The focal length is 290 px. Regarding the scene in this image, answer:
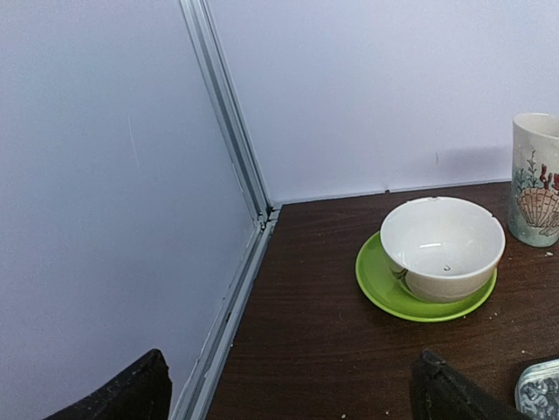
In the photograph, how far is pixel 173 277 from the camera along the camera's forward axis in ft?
0.970

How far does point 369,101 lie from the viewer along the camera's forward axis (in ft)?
1.327

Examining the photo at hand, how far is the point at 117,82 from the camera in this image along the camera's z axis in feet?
0.759

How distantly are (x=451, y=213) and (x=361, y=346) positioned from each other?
0.161 metres

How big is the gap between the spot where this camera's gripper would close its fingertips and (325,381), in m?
0.156

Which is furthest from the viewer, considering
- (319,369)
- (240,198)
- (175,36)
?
(240,198)

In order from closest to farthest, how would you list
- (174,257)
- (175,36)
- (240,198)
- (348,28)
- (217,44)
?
(174,257) < (175,36) < (348,28) < (217,44) < (240,198)

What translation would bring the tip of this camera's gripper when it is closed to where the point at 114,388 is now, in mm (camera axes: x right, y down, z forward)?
(-49, -6, -30)

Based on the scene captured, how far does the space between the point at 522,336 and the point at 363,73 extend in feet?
1.259

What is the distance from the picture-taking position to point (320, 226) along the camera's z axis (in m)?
0.416

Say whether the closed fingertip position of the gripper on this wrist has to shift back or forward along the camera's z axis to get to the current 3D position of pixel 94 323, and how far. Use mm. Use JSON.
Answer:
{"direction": "forward", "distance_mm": 94}

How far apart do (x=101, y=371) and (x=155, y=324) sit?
0.078 meters

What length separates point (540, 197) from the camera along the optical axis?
23.0cm

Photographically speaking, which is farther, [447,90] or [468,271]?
[447,90]

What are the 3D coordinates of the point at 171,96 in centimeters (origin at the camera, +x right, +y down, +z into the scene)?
(-14.0, -14.8, 31.9)

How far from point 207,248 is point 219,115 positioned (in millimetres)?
210

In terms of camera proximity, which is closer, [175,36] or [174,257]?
[174,257]

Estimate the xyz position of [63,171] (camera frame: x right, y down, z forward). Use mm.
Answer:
(-169, -36, 176)

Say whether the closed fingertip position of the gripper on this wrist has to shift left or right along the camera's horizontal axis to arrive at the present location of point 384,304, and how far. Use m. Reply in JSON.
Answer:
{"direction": "right", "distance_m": 0.089}

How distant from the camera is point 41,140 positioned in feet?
0.512

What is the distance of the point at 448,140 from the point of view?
40.6cm

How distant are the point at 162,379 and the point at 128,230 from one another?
0.191 m

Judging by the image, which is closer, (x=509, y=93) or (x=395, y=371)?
(x=395, y=371)

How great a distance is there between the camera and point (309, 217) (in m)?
0.443

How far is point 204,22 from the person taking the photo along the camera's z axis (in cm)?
36.2

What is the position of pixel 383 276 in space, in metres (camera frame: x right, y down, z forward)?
(0.099, 0.059, 0.287)

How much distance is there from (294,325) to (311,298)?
37mm
